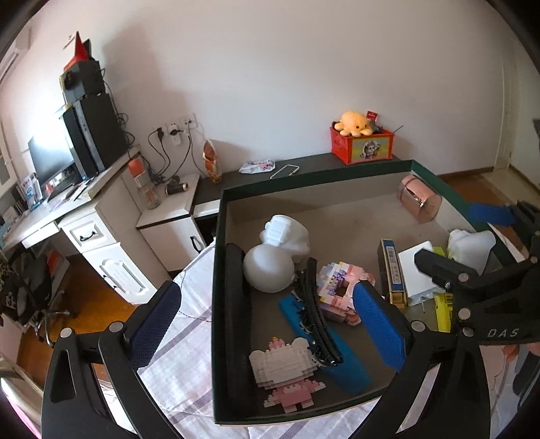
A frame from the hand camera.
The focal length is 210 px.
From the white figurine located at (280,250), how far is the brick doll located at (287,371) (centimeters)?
9.7 centimeters

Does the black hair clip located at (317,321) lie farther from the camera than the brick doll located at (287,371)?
yes

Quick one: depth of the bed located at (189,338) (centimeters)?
16.1 centimeters

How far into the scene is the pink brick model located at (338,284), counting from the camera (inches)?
6.2 inches

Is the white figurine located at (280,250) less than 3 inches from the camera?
no

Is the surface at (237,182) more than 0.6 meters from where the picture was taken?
yes

